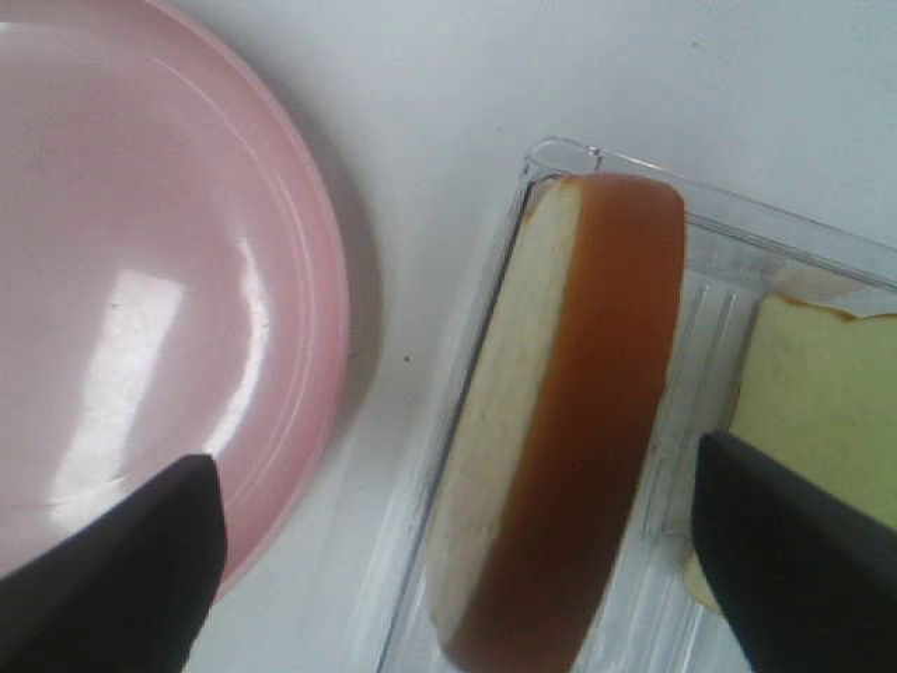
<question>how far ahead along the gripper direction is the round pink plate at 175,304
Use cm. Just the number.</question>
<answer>10.3</answer>
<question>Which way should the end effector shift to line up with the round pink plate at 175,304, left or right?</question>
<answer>left</answer>
